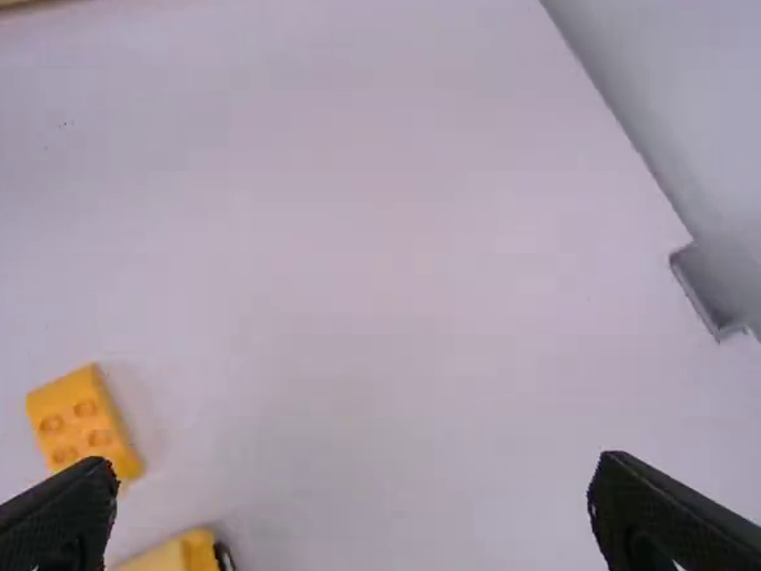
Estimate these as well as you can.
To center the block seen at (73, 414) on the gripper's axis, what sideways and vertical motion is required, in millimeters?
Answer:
Left 135 mm; down 79 mm
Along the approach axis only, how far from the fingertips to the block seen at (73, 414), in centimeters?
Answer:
11.8 cm
